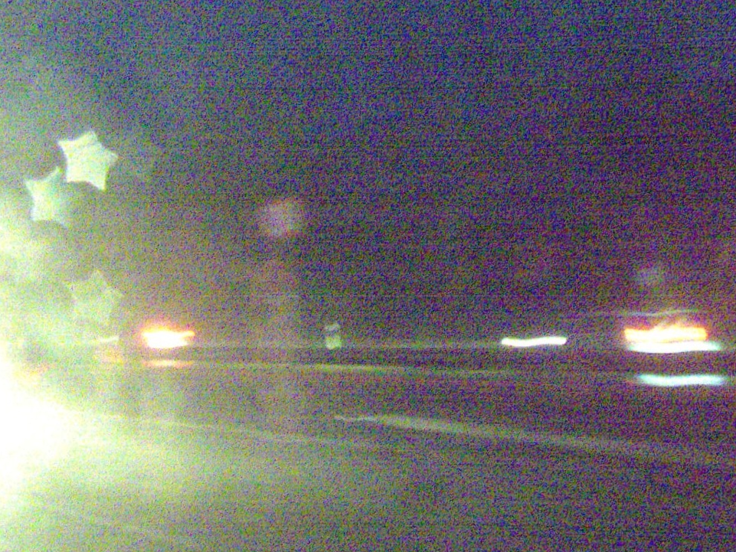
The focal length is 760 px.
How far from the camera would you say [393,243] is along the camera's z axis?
32.9 meters

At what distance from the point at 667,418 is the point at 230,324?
101 feet

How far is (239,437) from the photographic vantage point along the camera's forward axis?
1075 centimetres

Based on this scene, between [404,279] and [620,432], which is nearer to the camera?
[620,432]

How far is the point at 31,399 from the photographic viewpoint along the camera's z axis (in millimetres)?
15739

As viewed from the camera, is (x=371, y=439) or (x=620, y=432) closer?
(x=620, y=432)

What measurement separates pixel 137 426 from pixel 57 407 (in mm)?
2738

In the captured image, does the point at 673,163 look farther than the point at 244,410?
Yes

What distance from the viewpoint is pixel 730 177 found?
33.6m

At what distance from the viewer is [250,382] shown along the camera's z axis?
1176 cm

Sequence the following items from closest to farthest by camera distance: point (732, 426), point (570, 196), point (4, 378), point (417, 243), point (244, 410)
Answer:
point (732, 426) < point (244, 410) < point (4, 378) < point (570, 196) < point (417, 243)

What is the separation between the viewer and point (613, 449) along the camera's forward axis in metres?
8.56

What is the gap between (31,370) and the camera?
619 inches

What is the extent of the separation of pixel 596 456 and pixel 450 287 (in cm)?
2221

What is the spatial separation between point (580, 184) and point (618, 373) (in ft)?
60.0

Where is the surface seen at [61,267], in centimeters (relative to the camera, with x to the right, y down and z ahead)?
(-1987, -52, 4829)

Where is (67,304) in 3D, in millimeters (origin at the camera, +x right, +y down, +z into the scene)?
(-19594, 1781, 48299)

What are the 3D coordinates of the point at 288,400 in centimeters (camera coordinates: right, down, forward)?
(-141, 213, 1321)

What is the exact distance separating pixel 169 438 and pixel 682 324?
11668 millimetres

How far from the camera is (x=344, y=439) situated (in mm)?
9914

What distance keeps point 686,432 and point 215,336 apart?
30.1m

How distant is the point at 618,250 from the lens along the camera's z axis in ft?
90.3

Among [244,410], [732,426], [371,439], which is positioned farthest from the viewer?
[244,410]
